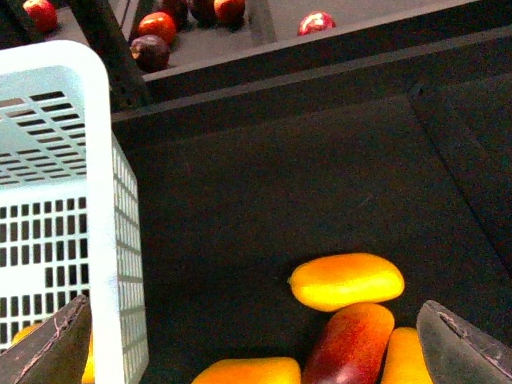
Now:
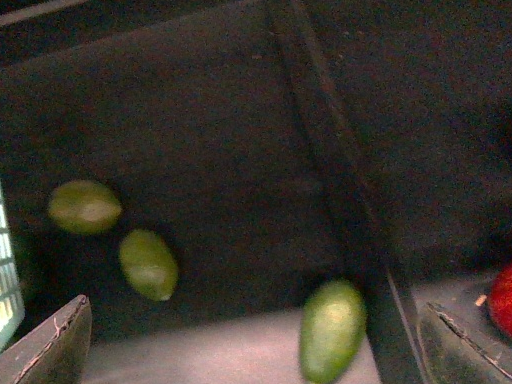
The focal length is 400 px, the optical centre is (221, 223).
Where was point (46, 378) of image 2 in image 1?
on the gripper
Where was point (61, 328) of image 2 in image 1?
on the gripper
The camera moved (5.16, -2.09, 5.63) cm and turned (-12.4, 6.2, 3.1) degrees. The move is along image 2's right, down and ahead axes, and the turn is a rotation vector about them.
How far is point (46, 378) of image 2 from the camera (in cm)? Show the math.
Match in image 1: it moves with the camera, so can't triangulate
Estimated depth: about 7.8 cm
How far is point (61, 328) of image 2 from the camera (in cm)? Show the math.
Match in image 1: it moves with the camera, so can't triangulate
Estimated depth: about 8.3 cm
